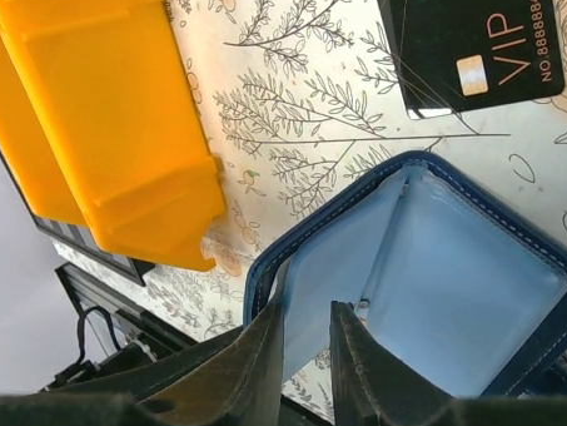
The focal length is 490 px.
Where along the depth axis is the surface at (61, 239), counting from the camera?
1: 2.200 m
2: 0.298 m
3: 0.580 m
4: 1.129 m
3

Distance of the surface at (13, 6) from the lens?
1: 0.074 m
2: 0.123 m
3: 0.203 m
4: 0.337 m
3

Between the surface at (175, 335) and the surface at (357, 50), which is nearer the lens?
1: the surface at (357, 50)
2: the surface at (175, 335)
1

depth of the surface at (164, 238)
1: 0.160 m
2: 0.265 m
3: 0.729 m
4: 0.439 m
2

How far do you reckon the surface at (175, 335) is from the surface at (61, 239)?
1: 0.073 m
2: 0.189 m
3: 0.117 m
2

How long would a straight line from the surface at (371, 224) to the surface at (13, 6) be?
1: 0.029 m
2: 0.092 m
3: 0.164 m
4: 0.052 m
3

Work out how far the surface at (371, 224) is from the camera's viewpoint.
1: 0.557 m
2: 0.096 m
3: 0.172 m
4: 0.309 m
3

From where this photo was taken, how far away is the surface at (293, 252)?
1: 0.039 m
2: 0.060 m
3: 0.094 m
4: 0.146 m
4

